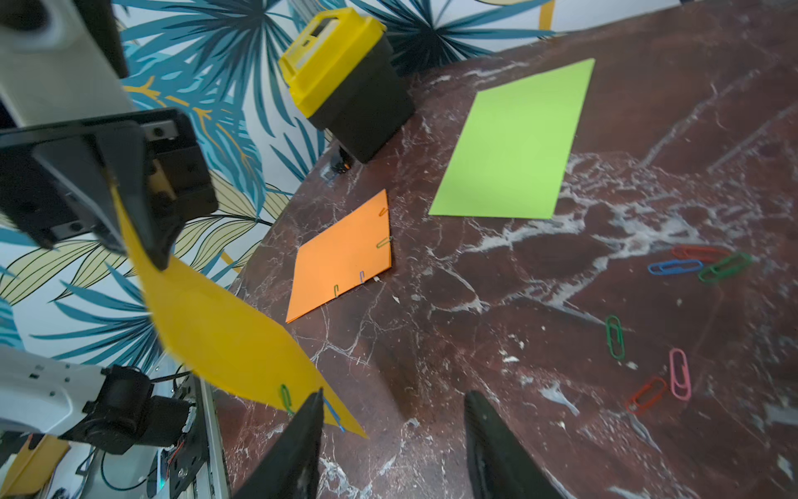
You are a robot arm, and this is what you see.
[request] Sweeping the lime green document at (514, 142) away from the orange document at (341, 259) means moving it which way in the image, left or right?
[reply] Right.
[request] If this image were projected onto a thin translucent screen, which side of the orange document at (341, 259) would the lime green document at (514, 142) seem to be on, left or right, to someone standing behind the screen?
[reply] Left.
